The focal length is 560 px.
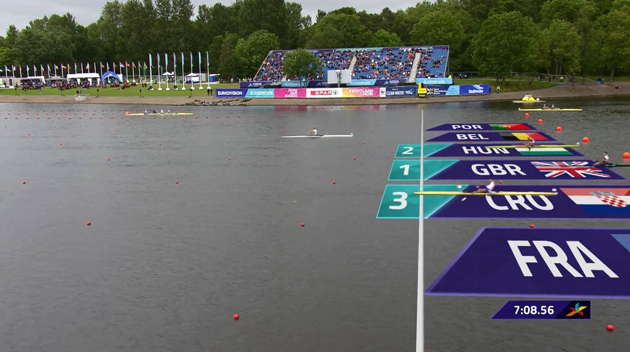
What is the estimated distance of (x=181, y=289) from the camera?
17.9 metres

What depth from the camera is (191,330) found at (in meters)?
15.2

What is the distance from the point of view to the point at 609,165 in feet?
110

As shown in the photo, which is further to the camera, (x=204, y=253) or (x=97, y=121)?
(x=97, y=121)

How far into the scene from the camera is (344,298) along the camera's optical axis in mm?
16797

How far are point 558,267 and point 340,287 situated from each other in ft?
23.2

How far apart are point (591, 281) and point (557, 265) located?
1428mm

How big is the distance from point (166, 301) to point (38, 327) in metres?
3.52

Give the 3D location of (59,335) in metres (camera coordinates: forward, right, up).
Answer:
(15.19, -6.90, -4.32)

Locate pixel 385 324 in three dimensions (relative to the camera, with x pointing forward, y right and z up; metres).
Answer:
(15.06, 1.89, -4.00)

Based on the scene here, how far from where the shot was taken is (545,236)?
21.2m

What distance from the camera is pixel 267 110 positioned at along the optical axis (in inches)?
3118

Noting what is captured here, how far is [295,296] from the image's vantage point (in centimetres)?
1709

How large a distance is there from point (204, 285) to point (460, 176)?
1884 cm

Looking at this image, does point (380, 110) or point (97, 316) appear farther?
point (380, 110)

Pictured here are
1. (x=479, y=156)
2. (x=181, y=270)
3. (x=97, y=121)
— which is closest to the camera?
(x=181, y=270)

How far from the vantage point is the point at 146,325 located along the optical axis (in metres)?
15.6

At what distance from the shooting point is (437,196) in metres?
27.8

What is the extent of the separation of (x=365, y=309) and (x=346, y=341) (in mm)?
1861

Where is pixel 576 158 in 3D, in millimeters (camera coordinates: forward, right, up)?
(36625, 17035, 1116)

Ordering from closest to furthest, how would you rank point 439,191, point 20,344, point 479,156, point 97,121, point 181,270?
point 20,344, point 181,270, point 439,191, point 479,156, point 97,121

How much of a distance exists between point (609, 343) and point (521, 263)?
478 centimetres

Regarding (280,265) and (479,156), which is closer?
(280,265)
